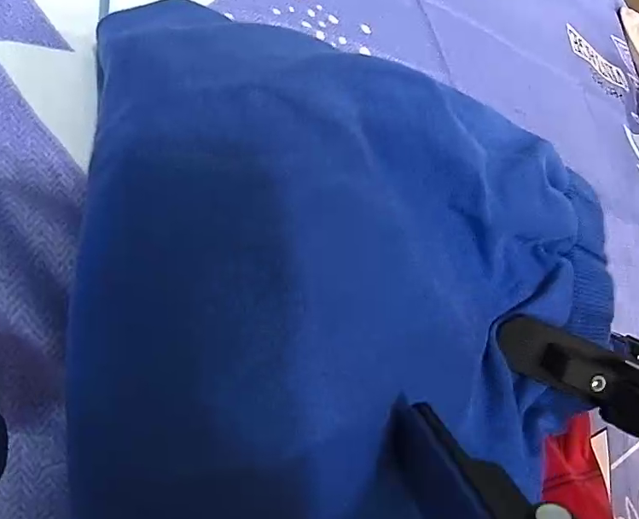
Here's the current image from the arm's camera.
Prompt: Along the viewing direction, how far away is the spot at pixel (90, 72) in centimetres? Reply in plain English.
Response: Roughly 16.7 centimetres from the viewpoint.

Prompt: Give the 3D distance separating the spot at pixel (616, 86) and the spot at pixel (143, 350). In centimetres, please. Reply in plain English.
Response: That's roughly 68.1 centimetres.

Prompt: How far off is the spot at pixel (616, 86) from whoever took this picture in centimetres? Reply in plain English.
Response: About 57.2 centimetres.

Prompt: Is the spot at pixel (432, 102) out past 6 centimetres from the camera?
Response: yes

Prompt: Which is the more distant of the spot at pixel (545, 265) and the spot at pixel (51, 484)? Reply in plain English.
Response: It's the spot at pixel (545, 265).

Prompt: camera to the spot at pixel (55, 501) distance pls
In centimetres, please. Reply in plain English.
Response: Around 11.1 centimetres.

